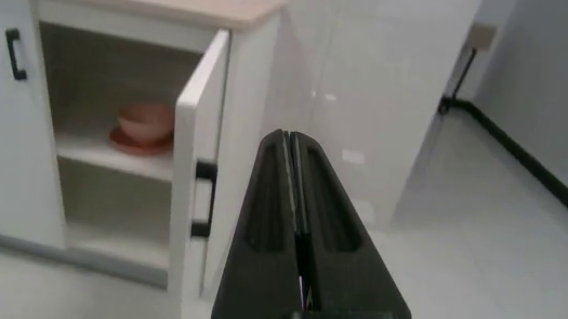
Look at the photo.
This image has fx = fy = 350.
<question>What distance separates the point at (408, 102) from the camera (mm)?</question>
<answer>1134 millimeters</answer>
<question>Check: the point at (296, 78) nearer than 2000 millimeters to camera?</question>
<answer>yes</answer>
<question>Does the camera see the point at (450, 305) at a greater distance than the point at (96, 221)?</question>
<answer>yes</answer>
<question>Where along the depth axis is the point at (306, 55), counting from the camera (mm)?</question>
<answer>1110 millimeters</answer>
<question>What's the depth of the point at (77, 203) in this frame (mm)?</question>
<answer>1060 millimeters</answer>
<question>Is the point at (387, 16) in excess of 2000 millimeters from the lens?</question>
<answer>no</answer>
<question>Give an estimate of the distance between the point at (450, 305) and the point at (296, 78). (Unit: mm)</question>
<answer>878 millimeters</answer>
